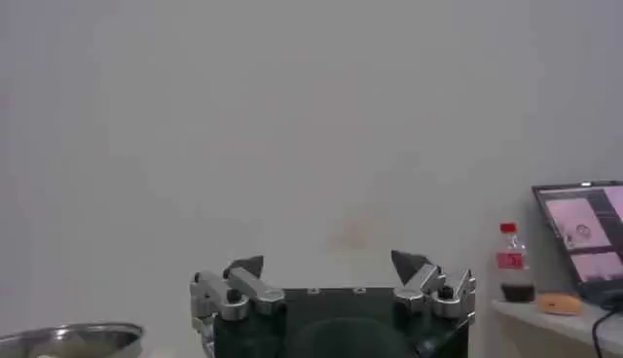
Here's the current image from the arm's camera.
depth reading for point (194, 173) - 69.6cm
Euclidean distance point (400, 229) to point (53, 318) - 75.8cm
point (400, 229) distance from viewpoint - 76.5cm
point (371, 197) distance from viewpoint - 75.7cm
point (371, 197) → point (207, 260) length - 39.8cm
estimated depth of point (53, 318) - 62.4cm
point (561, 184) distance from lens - 82.6cm
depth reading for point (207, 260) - 69.4cm
